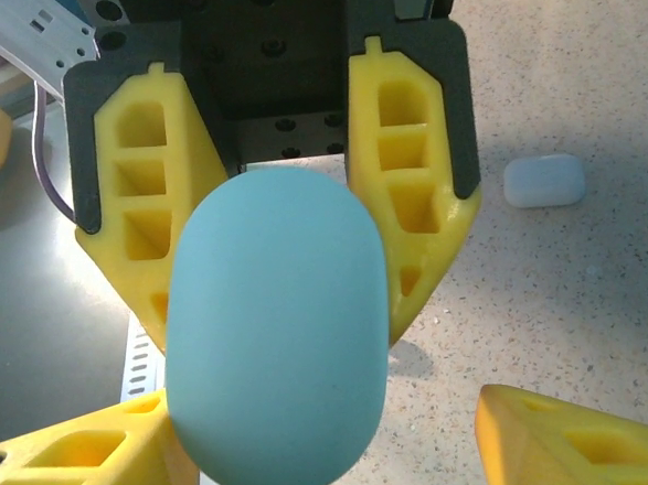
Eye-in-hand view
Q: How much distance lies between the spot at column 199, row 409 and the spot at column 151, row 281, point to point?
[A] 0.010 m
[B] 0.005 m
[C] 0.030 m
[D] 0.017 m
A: C
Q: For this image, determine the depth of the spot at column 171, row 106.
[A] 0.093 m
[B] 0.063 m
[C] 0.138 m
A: A
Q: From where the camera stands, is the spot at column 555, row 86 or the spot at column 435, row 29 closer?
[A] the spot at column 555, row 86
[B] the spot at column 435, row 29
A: B
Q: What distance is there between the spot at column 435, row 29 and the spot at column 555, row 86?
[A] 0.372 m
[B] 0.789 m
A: A
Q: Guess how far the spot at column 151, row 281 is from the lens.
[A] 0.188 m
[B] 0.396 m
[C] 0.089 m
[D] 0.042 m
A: C
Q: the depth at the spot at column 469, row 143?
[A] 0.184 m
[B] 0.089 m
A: B
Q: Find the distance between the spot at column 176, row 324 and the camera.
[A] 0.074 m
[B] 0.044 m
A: A
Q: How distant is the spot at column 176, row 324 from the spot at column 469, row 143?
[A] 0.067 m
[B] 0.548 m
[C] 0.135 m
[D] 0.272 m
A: A
